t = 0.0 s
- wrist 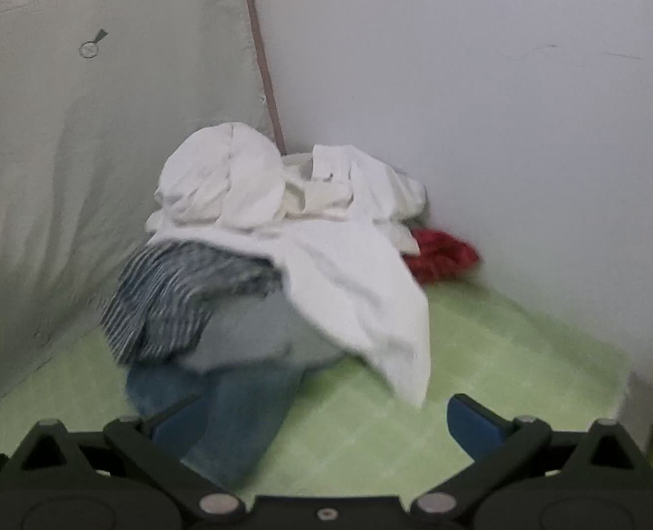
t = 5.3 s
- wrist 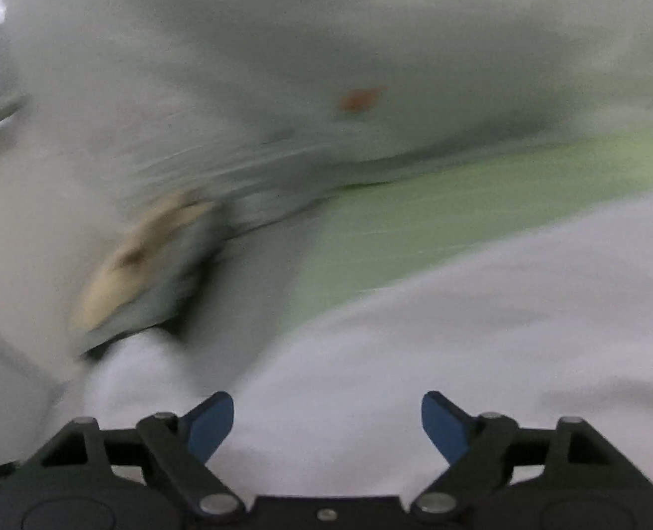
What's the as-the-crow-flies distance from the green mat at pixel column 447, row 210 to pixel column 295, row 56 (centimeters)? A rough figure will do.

The straight-line distance between the green mat at pixel column 447, row 210 and pixel column 295, row 56 is 27cm.

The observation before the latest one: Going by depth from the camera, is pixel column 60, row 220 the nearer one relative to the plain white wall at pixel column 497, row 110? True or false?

False

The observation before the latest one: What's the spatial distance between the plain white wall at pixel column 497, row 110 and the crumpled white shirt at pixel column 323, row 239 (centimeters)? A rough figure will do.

Straight-line distance, the plain white wall at pixel column 497, row 110 to the crumpled white shirt at pixel column 323, row 239: 22cm.

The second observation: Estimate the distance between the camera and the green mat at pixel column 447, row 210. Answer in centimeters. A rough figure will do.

From where the picture was taken, the green mat at pixel column 447, row 210 is about 43cm away.

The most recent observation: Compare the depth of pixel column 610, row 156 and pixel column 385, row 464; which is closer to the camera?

Of pixel column 610, row 156 and pixel column 385, row 464, the shallower in depth is pixel column 385, row 464.

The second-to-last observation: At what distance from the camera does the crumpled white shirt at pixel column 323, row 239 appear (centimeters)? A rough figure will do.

The camera sees the crumpled white shirt at pixel column 323, row 239 at a depth of 35cm.

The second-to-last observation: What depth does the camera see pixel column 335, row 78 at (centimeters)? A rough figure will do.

The estimated depth of pixel column 335, row 78 from the camera is 47cm.

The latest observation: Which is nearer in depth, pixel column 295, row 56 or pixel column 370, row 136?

Looking at pixel column 295, row 56 and pixel column 370, row 136, what sits nearer the lens is pixel column 295, row 56.

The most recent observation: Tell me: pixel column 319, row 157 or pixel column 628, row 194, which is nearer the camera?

Of the two, pixel column 319, row 157 and pixel column 628, row 194, the one nearest the camera is pixel column 628, row 194.

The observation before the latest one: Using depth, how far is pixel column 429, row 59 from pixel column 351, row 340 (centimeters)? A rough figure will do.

distance from pixel column 429, row 59 to pixel column 351, row 340 is roughly 31cm

